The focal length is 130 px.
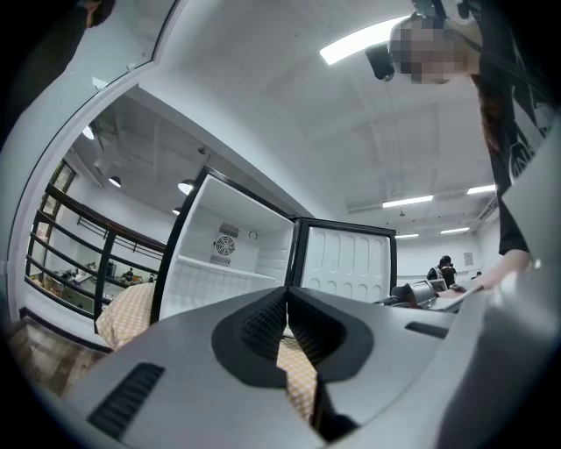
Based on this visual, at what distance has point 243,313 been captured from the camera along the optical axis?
2.61 inches

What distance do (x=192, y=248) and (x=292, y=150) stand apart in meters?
2.338

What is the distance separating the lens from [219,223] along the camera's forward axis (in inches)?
21.24

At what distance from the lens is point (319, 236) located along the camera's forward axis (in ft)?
1.655

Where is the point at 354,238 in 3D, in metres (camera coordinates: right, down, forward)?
(0.283, 0.059, 0.481)

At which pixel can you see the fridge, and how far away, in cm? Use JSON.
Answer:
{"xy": [230, 255], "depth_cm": 54.8}

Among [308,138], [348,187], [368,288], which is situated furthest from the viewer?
[348,187]

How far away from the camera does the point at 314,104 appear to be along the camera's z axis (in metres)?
1.848

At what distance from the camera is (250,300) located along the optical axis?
0.271 ft

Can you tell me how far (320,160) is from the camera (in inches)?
116.16

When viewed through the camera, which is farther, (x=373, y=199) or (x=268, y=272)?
(x=373, y=199)

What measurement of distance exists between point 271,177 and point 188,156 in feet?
6.880

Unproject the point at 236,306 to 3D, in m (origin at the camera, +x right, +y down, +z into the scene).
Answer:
(-0.029, 0.053, 0.074)

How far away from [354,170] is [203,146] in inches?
137.11

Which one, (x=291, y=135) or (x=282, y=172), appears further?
(x=291, y=135)

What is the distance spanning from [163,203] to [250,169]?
2.466 m

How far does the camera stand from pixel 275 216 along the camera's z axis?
1.669 ft

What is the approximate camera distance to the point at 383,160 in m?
2.440
